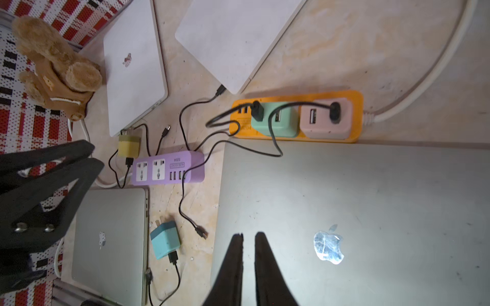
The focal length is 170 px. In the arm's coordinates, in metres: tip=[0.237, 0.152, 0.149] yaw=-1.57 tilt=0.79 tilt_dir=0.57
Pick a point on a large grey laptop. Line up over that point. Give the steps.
Large grey laptop: at (371, 212)
Spot straight below the gripper: (298, 213)
Offset right in the image ≈ 0.073 m
Offset up in the image ≈ 0.008 m
Image right, in the arm's axes = (cos(yaw), sin(yaw)) = (cos(-1.57), sin(-1.57)) = (0.001, -1.000)
Image up, in the arm's axes = (-sin(yaw), cos(yaw)) = (1.000, 0.001)
Move = offset right × image right + offset up × image up = 0.073 × (0.001, -1.000) + 0.008 × (1.000, 0.001) = (0.008, -0.073) m
New position = tip + move = (0.237, 0.152) + (0.008, -0.073) = (0.245, 0.079) m
Distance to move = √(0.008² + (-0.073)²) = 0.073 m
Lined up to begin with (within 0.02 m)? 0.073 ≥ 0.02, so no
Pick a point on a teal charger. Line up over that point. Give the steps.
Teal charger: at (164, 242)
Spot straight below the gripper: (298, 213)
Offset right in the image ≈ -0.218 m
Offset up in the image ≈ -0.059 m
Image right, in the arm's axes = (cos(yaw), sin(yaw)) = (cos(-1.57), sin(-1.57)) = (0.001, -1.000)
Image up, in the arm's axes = (-sin(yaw), cos(yaw)) = (1.000, 0.001)
Move = offset right × image right + offset up × image up = -0.218 × (0.001, -1.000) + (-0.059) × (1.000, 0.001) = (-0.059, 0.218) m
New position = tip + move = (0.237, 0.152) + (-0.059, 0.218) = (0.178, 0.370) m
Distance to move = √((-0.059)² + 0.218²) = 0.226 m
Lined up to begin with (within 0.02 m)? 0.226 ≥ 0.02, so no
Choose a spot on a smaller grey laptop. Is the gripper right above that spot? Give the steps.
Smaller grey laptop: at (111, 233)
Spot straight below the gripper: (298, 213)
Offset right in the image ≈ -0.416 m
Offset up in the image ≈ -0.074 m
Image right, in the arm's axes = (cos(yaw), sin(yaw)) = (cos(-1.57), sin(-1.57)) = (0.001, -1.000)
Image up, in the arm's axes = (-sin(yaw), cos(yaw)) = (1.000, 0.001)
Move = offset right × image right + offset up × image up = -0.416 × (0.001, -1.000) + (-0.074) × (1.000, 0.001) = (-0.074, 0.416) m
New position = tip + move = (0.237, 0.152) + (-0.074, 0.416) = (0.163, 0.568) m
Distance to move = √((-0.074)² + 0.416²) = 0.423 m
Lined up (within 0.02 m)? 0.423 ≥ 0.02, so no
